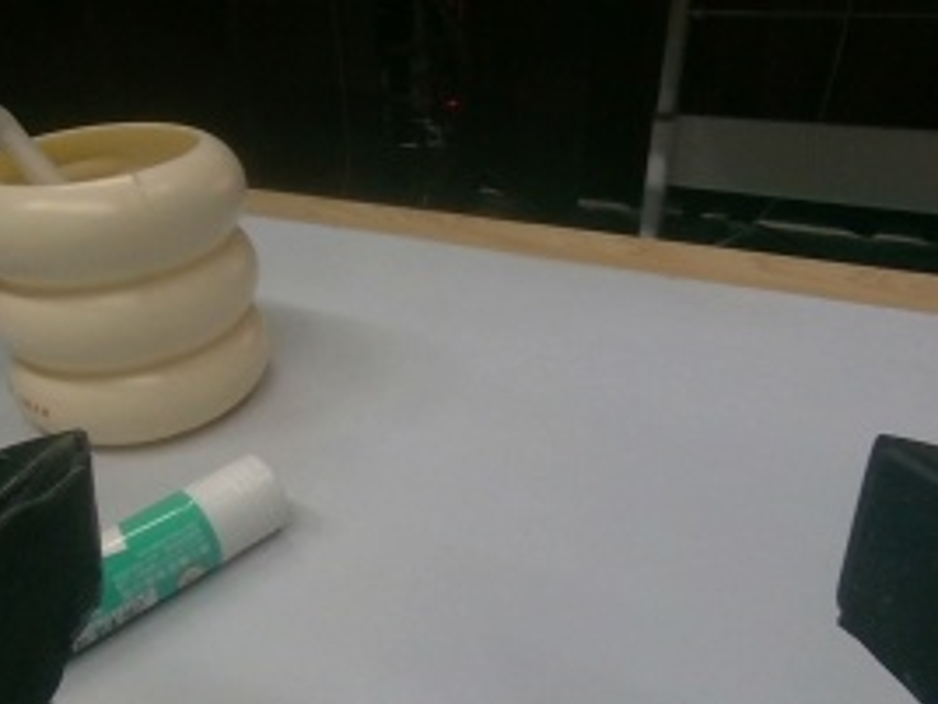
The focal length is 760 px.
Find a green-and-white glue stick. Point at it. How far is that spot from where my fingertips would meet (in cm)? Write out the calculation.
Where the fingertips would meet: at (450, 464), depth ≈ 11.2 cm
Green-and-white glue stick: at (225, 513), depth ≈ 22.5 cm
Ahead = object depth - fingertip depth = 22.5 - 11.2 = 11.3 cm
Right of the fingertips ≈ -5.7 cm
Down from the fingertips ≈ 2.1 cm
Straight-line distance = √(ahead² + right² + down²) = √(11.3² + (-5.7)² + 2.1²) = 12.8 cm
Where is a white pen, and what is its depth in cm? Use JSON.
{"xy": [1, 131], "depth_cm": 27.7}
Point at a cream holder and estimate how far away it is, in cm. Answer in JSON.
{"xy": [110, 253], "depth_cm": 24.2}
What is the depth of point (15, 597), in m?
0.069
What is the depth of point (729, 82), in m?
1.563
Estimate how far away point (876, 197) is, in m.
1.503
